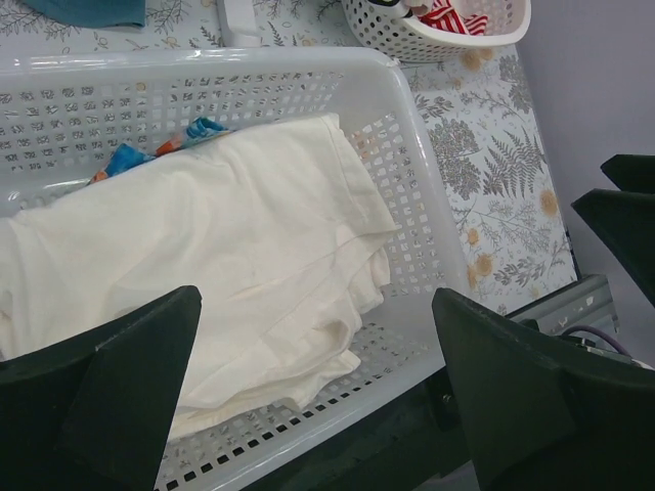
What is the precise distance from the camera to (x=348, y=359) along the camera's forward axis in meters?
0.308

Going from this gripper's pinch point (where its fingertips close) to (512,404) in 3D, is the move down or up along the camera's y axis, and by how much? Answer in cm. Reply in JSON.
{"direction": "down", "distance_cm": 1.7}

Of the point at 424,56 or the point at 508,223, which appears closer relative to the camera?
the point at 424,56

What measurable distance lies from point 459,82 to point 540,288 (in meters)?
0.304

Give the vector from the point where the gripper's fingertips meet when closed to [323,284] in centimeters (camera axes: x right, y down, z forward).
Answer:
(0.5, 1.1, 18.0)

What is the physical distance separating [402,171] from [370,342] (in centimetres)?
16.0

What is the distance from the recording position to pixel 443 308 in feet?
0.462

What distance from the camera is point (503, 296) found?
0.517 meters

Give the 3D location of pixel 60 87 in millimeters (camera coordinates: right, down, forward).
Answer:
(-150, -94, 230)

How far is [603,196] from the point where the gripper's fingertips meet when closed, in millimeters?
141

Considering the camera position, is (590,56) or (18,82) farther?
(590,56)

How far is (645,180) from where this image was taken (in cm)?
23.7

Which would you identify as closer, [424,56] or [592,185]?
[424,56]

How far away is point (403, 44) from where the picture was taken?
1.385ft

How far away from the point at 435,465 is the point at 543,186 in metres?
0.416

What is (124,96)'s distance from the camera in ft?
0.843

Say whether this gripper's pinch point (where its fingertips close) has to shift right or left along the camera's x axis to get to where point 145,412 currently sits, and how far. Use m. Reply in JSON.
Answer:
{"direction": "left", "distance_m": 0.045}

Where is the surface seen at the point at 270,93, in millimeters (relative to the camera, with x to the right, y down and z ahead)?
(-39, -124, 318)

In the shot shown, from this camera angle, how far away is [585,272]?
63.6 centimetres

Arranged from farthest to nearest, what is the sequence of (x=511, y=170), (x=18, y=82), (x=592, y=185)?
(x=592, y=185) > (x=511, y=170) > (x=18, y=82)

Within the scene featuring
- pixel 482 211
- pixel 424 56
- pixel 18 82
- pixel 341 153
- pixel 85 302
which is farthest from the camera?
pixel 482 211

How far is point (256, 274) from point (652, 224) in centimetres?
24.0

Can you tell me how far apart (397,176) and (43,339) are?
291mm

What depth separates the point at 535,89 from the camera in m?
0.626

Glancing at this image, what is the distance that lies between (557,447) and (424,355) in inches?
10.16

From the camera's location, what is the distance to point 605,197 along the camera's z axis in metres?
0.180

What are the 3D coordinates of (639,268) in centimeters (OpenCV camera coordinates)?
(14.3, 0.9, 17.8)
